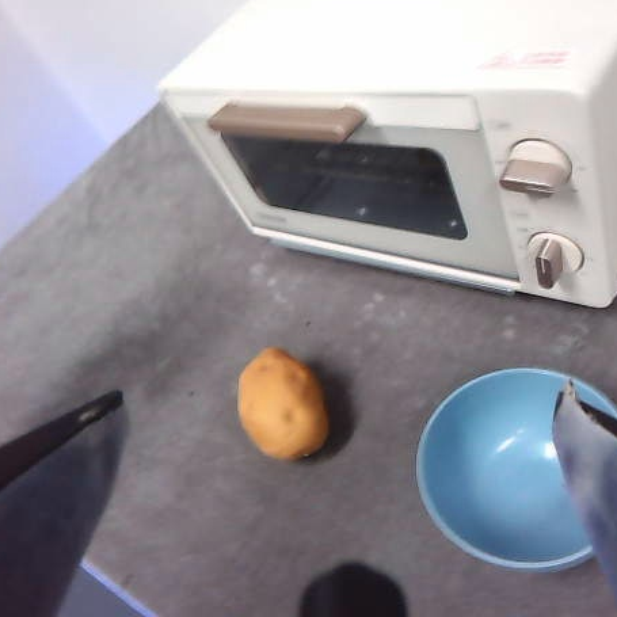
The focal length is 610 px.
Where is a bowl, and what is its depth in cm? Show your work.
Location: (509, 484)
Edge pixels: (489, 562), (536, 371)
Span in pixels = sqrt((536 - 489)^2 + (562 - 371)^2) = 197 px
True span: about 11.9 cm
Depth = focal length * true span / span in pixels = 610 * 11.9 / 197 = 36.8 cm
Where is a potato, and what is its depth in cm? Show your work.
Location: (284, 402)
Edge pixels: (283, 350), (283, 460)
Span in pixels = 460 - 350 = 110 px
True span: about 8.2 cm
Depth = focal length * true span / span in pixels = 610 * 8.2 / 110 = 45.5 cm
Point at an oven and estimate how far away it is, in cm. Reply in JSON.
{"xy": [442, 129], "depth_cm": 37.4}
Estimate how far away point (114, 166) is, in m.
0.924
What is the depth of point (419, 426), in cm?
44.7
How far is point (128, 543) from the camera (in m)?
0.469
